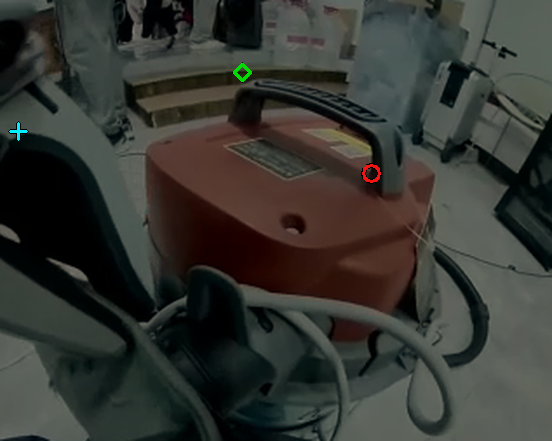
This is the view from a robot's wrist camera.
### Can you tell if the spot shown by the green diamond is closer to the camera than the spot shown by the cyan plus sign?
no

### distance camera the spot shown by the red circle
6.6 inches

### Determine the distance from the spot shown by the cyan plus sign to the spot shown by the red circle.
7.0 inches

